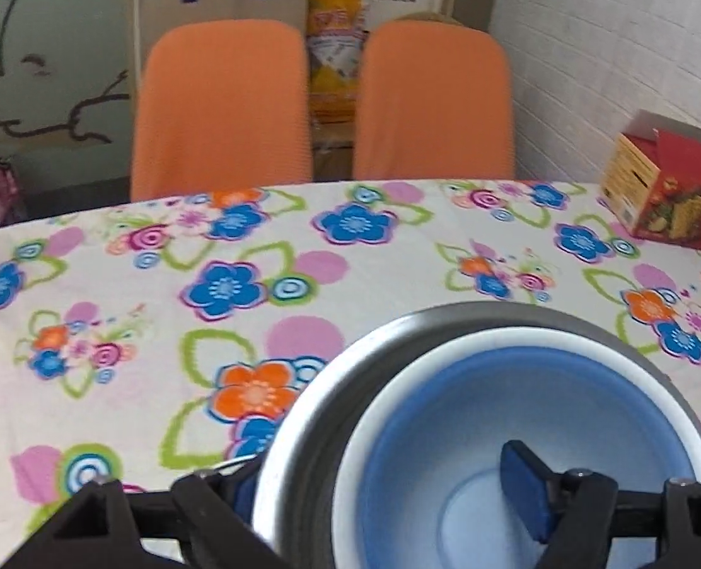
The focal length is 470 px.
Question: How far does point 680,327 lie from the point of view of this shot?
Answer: 42.1 centimetres

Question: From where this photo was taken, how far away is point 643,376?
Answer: 11.9 centimetres

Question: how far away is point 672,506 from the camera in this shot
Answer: 6.6 centimetres

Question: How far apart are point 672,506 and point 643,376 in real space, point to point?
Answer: 6.2 centimetres

